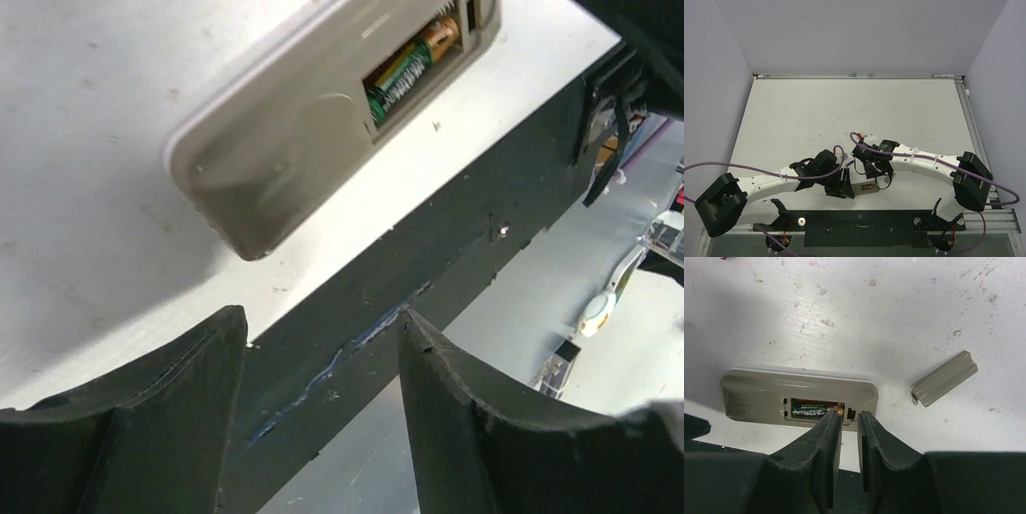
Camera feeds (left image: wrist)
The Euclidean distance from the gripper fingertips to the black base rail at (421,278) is 13.4 cm.
